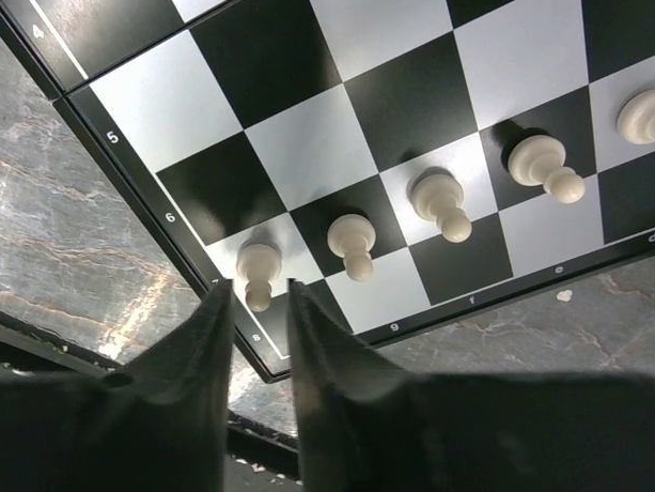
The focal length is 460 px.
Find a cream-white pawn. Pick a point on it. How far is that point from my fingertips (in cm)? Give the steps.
Where the fingertips would meet: pixel (259, 290), depth ≈ 14.9 cm
Cream-white pawn: pixel (536, 157), depth ≈ 13.5 cm
Ahead = object depth − fingertip depth = 13.5 − 14.9 = -1.4 cm
Right of the fingertips ≈ 8.2 cm
Down from the fingertips ≈ -4.1 cm
Total distance = √(ahead² + right² + down²) = √((-1.4)² + 8.2² + (-4.1)²) = 9.3 cm
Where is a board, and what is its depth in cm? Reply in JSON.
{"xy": [263, 98], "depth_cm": 13.2}
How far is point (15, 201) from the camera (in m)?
0.168
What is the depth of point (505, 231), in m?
0.158
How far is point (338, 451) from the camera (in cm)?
6.1
